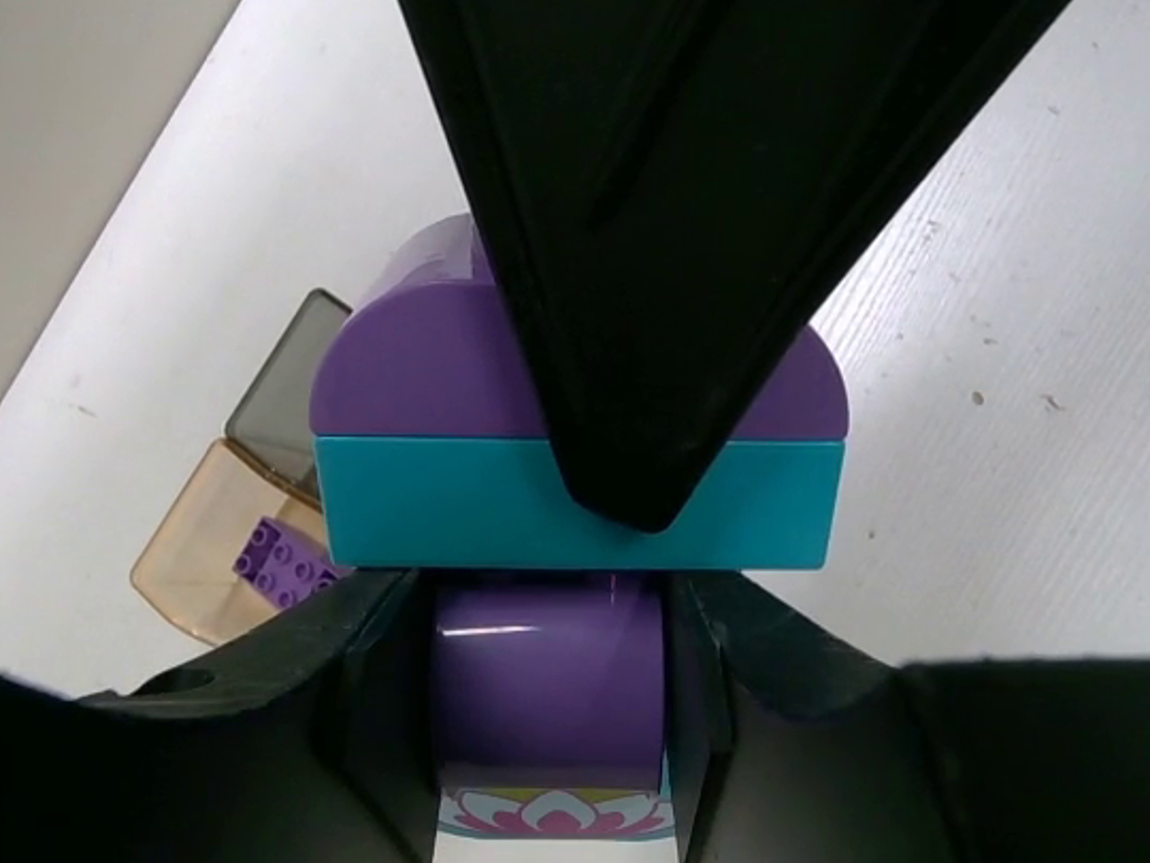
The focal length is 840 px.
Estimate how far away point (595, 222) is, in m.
0.077
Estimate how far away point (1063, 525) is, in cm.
32.1
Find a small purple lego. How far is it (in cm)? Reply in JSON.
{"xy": [288, 559], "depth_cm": 40.0}
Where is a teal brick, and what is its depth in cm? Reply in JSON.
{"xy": [431, 508], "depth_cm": 10.2}
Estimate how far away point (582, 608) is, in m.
0.112
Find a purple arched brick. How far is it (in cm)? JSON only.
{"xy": [403, 356], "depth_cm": 9.4}
